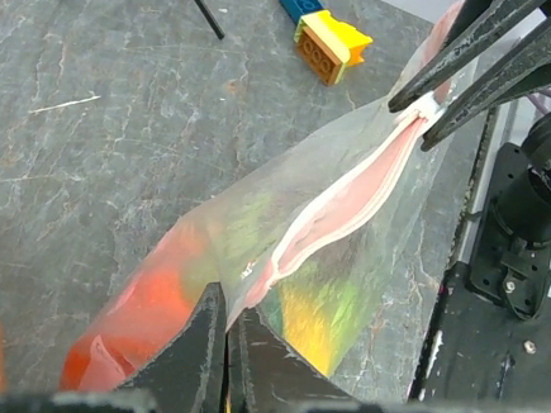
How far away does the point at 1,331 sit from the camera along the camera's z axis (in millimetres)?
386

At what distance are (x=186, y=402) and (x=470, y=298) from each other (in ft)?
1.53

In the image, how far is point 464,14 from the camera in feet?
0.63

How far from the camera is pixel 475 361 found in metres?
0.46

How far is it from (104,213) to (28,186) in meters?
0.07

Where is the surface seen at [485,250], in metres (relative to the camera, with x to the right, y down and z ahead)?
(0.193, 0.041, 0.520)

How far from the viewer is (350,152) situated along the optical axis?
175 millimetres

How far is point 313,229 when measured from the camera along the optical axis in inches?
5.66

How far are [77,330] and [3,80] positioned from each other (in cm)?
27.1

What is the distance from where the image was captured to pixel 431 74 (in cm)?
17.1

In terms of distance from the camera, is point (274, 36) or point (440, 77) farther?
point (274, 36)

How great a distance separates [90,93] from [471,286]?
0.40 meters

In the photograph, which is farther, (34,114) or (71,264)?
(34,114)

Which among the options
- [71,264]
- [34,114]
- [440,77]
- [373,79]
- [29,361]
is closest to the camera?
[440,77]

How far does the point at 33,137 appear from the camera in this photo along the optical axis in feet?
1.60

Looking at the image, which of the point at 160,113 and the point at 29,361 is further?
the point at 160,113

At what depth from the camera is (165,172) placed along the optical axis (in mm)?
498

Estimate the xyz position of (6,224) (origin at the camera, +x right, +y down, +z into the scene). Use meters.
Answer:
(-0.221, 0.015, 0.434)

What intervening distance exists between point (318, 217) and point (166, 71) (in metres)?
0.46

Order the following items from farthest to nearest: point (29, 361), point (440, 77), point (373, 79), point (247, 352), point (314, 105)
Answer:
1. point (373, 79)
2. point (314, 105)
3. point (29, 361)
4. point (440, 77)
5. point (247, 352)

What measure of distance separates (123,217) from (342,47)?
302mm

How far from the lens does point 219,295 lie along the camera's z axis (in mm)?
128

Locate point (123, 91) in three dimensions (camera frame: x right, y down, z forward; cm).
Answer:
(-15.3, -11.4, 54.2)
